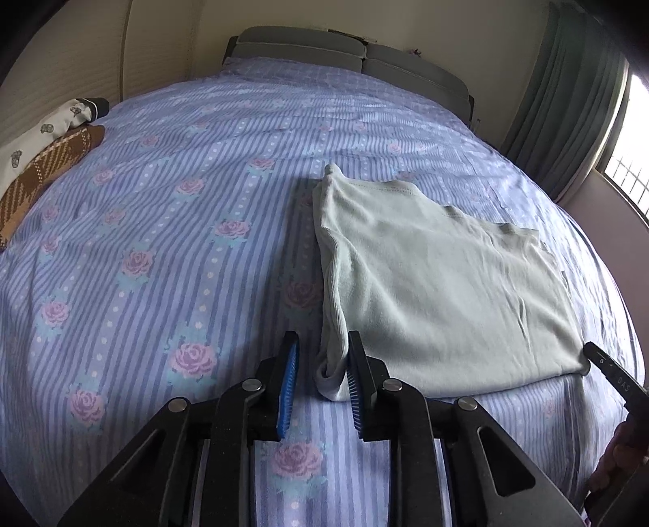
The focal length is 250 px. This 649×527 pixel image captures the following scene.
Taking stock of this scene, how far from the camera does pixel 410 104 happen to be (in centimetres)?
101.1

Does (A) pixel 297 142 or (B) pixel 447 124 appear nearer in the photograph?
(A) pixel 297 142

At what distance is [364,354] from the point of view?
9.6 centimetres

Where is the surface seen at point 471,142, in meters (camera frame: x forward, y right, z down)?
(0.797, 0.631, -0.560)

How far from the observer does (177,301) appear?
0.377 ft

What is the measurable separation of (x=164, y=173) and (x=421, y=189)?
263 mm

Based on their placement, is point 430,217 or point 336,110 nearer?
point 430,217

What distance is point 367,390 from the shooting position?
0.247ft

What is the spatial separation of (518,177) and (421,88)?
119.1 centimetres

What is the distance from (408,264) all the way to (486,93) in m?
2.493

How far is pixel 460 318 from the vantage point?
143 mm

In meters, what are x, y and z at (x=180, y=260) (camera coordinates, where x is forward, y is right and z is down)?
(0.131, -0.083, -0.008)

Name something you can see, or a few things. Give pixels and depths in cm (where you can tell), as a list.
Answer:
- pale green garment [438,283]: 15.5 cm
- brown plaid garment [44,170]
- grey headboard [325,48]

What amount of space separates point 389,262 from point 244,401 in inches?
4.76

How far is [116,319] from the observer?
3.84 inches

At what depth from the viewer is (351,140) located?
0.285m

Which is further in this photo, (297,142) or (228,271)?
(297,142)

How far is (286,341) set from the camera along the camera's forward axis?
0.105 m
